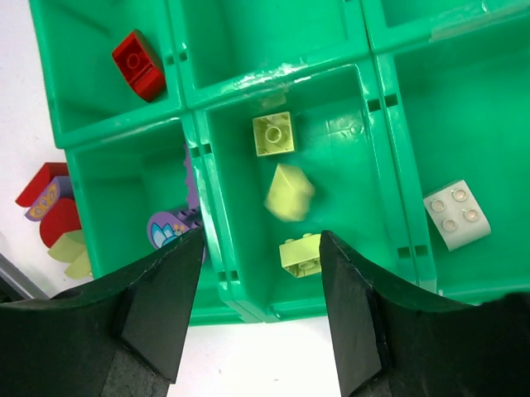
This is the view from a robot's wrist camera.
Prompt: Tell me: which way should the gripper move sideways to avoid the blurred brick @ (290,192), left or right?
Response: left

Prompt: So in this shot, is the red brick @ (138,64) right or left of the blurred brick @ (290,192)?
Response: left

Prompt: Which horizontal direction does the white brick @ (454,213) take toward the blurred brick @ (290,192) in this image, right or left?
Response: left

